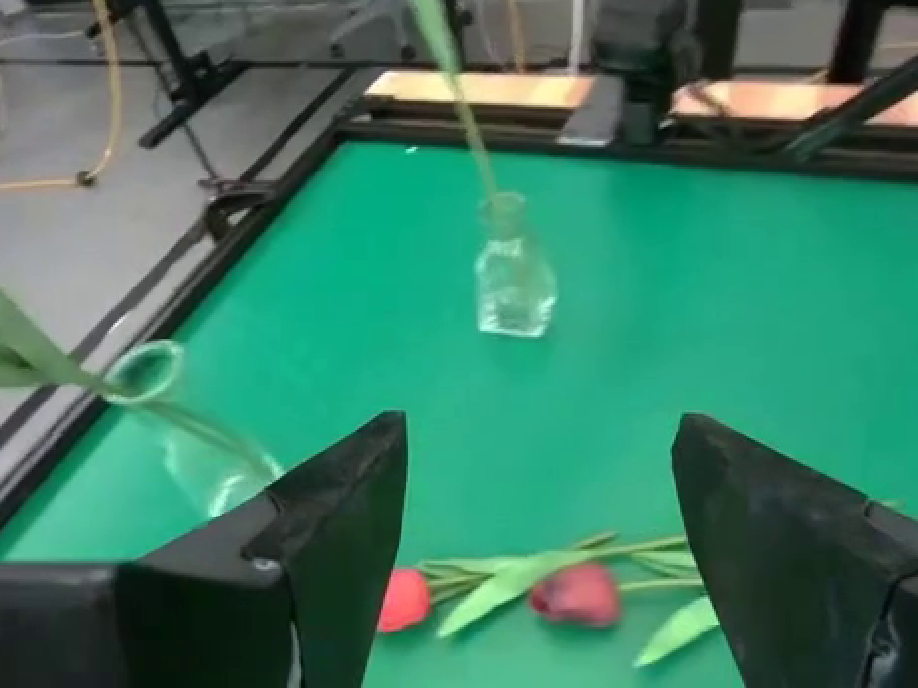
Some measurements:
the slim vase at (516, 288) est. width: 5.8 cm
